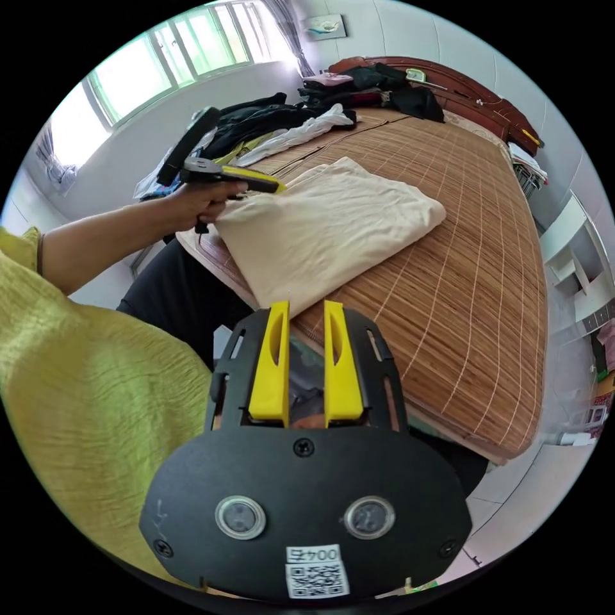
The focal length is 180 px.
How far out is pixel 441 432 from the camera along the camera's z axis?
164 mm

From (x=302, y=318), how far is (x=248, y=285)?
0.11m

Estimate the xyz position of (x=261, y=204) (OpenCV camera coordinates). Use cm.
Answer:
(-9.7, -21.6, 31.7)

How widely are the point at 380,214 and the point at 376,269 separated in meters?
0.14

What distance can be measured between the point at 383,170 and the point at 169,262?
613 mm

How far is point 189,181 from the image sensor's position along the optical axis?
191 millimetres

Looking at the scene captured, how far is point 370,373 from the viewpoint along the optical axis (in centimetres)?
7.3

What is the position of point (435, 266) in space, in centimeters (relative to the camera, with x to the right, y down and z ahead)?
(21.8, -7.8, 25.8)

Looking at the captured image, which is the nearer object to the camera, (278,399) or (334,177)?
(278,399)

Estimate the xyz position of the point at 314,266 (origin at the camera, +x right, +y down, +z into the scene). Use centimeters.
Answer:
(0.8, -6.4, 24.9)

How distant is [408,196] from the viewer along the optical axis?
0.32 m

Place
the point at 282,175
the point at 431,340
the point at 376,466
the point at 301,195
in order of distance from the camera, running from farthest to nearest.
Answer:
the point at 282,175
the point at 301,195
the point at 431,340
the point at 376,466

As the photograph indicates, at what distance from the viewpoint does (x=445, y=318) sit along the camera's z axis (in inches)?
8.72

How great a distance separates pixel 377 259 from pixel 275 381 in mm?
249

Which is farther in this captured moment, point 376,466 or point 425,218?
point 425,218

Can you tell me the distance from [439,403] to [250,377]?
236 millimetres

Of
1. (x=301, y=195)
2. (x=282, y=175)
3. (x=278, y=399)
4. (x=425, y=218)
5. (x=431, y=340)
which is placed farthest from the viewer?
(x=282, y=175)

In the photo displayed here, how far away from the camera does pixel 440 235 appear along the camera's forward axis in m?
0.28

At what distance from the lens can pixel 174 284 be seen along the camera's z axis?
31.9 cm

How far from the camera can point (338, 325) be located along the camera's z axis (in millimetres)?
98

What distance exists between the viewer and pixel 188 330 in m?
0.32

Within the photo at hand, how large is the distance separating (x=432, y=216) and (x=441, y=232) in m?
0.04

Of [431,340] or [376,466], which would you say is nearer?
[376,466]
